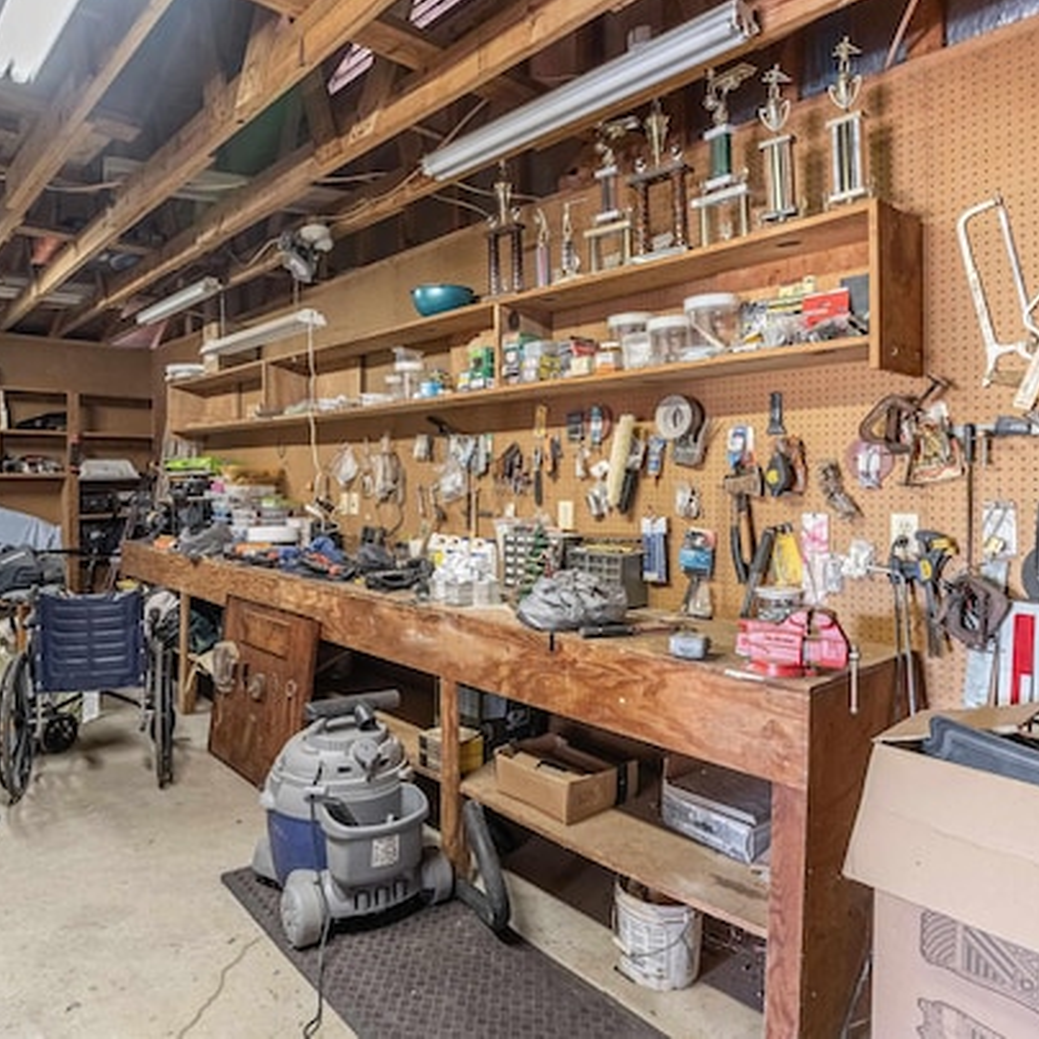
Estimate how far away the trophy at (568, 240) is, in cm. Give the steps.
Edge pixels: (569, 201), (569, 278)
Real size ≈ 25.0 cm
Apparent size = 278 − 201 = 77 px
Focal length ≈ 820 px
Depth = focal length × real size ÷ apparent size = 820 × 25.0 ÷ 77 = 266.2 cm
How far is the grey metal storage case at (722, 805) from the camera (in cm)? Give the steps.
Edge pixels: (660, 794), (771, 827)
Real size ≈ 29.9 cm
Apparent size = √((771 − 660)² + (827 − 794)²) = 116 px
Depth = focal length × real size ÷ apparent size = 820 × 29.9 ÷ 116 = 211.4 cm
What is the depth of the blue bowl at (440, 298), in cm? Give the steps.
Edge pixels: (412, 304), (473, 289)
Real size ≈ 23.6 cm
Apparent size = √((473 − 412)² + (304 − 289)²) = 63 px
Depth = focal length × real size ÷ apparent size = 820 × 23.6 ÷ 63 = 307.2 cm
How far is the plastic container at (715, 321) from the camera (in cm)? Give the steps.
Edge pixels: (722, 292), (722, 351)
Real size ≈ 16.3 cm
Apparent size = 351 − 292 = 59 px
Depth = focal length × real size ÷ apparent size = 820 × 16.3 ÷ 59 = 226.5 cm
